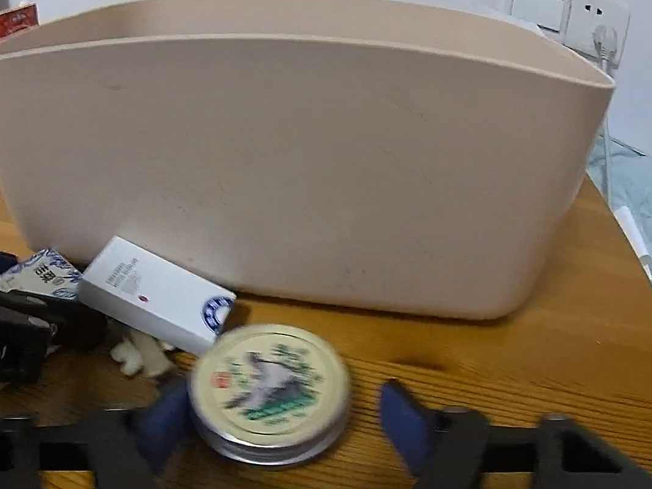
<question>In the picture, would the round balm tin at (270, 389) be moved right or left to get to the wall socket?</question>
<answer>Right.</answer>
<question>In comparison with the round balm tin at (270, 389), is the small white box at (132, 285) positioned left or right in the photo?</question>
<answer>Left.</answer>
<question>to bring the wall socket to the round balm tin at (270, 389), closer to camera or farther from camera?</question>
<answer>Closer.</answer>
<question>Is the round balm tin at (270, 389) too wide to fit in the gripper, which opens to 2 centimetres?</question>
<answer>Yes.</answer>
